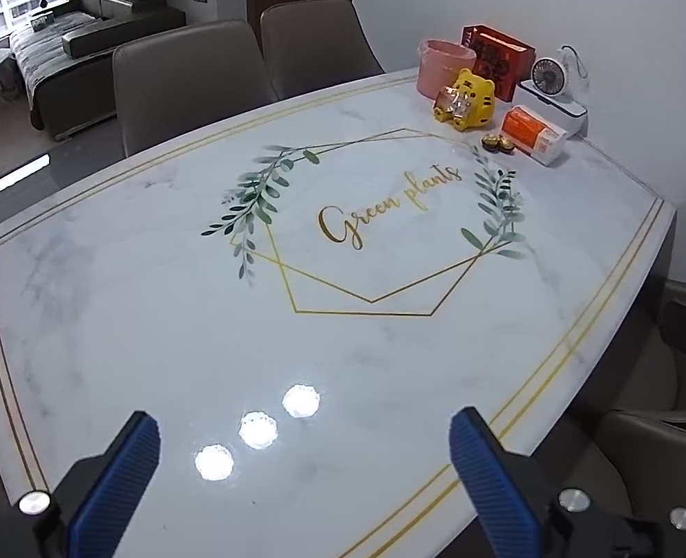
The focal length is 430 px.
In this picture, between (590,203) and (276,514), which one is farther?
(590,203)

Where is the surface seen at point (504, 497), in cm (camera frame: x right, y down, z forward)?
(3.9, 5.0, 8.4)

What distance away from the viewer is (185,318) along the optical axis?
1.566 ft

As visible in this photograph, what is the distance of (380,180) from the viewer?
2.262 ft

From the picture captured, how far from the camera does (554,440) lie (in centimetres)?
70.2

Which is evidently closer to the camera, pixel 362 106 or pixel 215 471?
pixel 215 471

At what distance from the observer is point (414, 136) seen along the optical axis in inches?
31.55

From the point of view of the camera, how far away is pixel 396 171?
0.71 metres

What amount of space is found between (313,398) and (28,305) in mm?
405

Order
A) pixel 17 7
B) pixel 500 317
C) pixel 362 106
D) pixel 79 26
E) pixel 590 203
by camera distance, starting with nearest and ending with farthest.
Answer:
pixel 500 317 → pixel 590 203 → pixel 362 106 → pixel 79 26 → pixel 17 7

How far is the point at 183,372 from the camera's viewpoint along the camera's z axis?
0.43m

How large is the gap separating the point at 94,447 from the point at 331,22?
1291 millimetres

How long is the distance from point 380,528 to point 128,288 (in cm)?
41.4

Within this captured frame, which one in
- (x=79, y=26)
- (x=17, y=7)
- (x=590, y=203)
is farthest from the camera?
(x=17, y=7)

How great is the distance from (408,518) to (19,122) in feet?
10.63

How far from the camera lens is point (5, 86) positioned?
222.5 cm

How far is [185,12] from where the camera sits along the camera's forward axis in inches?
84.16

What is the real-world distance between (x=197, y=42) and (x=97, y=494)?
1.07 meters

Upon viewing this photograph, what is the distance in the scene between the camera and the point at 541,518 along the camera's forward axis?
0.07 m

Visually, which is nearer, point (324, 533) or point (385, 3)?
point (324, 533)

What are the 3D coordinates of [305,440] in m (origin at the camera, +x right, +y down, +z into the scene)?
(-0.035, 0.159, 0.399)

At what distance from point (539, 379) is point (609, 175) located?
64.5 centimetres

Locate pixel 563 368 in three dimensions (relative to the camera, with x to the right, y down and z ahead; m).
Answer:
(0.283, 0.109, 0.481)
